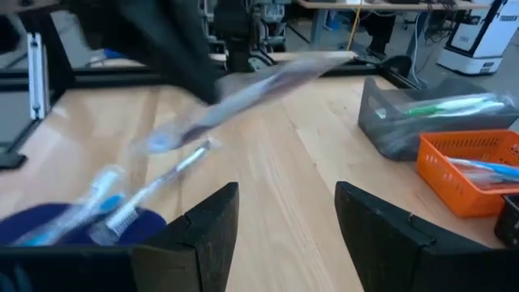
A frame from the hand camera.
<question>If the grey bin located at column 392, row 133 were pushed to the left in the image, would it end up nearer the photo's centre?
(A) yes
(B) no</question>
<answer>(A)</answer>
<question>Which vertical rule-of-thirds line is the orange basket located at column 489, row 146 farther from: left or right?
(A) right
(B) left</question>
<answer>(B)</answer>
